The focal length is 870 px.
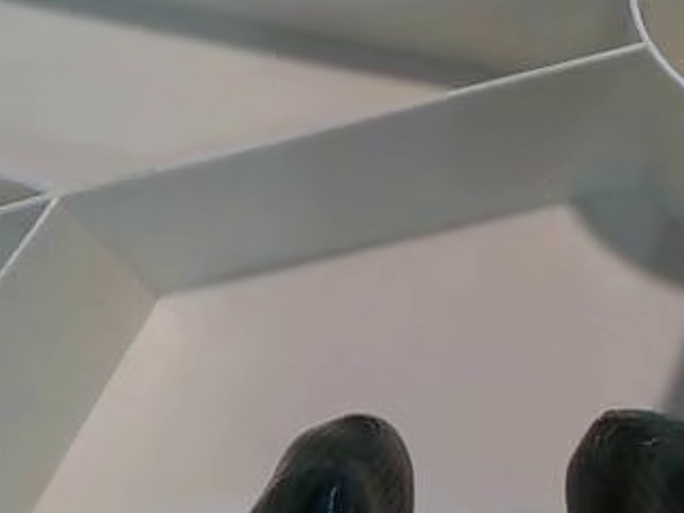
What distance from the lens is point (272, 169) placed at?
0.543ft

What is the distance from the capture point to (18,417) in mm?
168

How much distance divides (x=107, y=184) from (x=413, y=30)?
0.070m

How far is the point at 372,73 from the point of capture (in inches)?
7.59

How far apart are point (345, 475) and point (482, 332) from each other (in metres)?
0.078

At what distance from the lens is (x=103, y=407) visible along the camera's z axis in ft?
0.586

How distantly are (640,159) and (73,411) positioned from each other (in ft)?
0.386

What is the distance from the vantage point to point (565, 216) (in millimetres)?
154

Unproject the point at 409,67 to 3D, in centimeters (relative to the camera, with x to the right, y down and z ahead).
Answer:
(1.5, -4.0, 19.0)

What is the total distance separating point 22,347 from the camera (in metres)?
0.171

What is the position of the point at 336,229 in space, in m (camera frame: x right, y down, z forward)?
(-0.001, -0.005, 0.168)

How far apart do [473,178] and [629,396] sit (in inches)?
1.88

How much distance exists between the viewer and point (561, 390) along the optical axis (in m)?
0.138

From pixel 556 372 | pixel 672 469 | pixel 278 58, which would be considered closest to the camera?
pixel 672 469

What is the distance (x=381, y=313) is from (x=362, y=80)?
5.8 cm

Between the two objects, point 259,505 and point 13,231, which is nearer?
point 259,505

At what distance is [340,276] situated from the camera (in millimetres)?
168

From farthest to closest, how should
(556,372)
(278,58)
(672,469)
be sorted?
(278,58) > (556,372) > (672,469)

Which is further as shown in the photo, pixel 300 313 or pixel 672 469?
pixel 300 313

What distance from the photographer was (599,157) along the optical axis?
0.486ft

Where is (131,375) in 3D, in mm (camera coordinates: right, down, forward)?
(-42, 24, 180)

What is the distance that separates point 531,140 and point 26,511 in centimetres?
11.8
